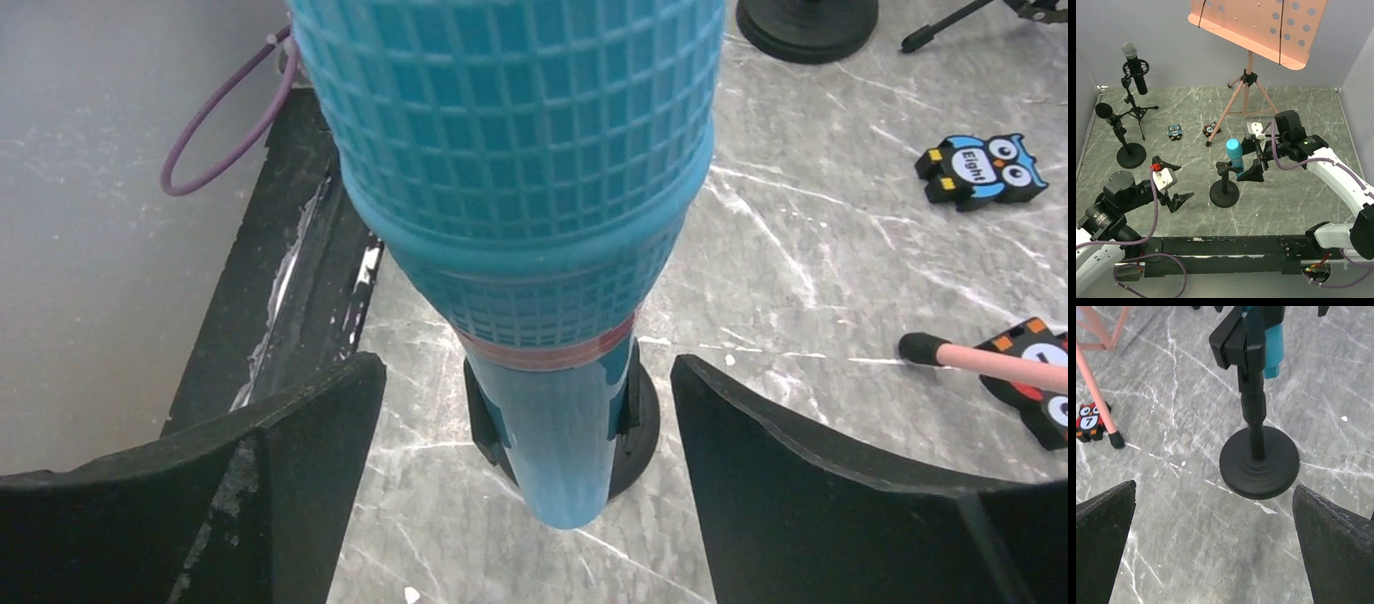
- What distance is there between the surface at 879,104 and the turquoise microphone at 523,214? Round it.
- 48 centimeters
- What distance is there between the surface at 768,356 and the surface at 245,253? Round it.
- 39 centimeters
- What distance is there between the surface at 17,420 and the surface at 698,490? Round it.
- 48 centimeters
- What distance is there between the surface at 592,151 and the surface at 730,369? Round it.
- 33 centimeters
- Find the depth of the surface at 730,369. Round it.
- 36 centimeters
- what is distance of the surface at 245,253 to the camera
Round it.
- 42 centimeters
